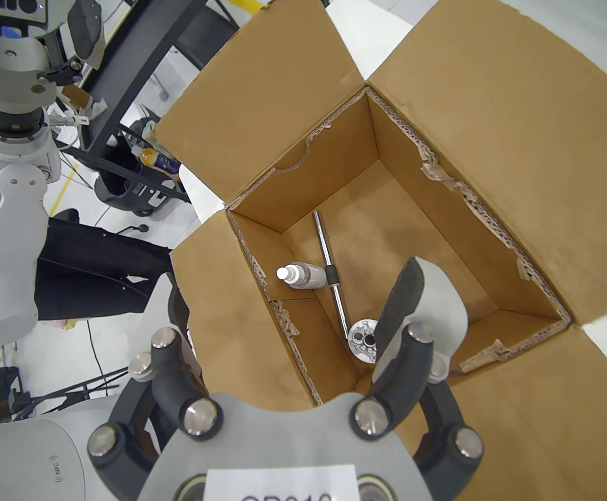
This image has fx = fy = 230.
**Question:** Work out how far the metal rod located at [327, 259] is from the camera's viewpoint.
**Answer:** 15.6 inches

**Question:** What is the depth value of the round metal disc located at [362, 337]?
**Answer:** 12.6 inches

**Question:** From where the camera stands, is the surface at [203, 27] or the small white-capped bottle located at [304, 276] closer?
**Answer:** The small white-capped bottle located at [304, 276]

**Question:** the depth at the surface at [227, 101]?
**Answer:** 10.4 inches

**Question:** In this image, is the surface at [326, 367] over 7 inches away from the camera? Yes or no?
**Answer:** Yes

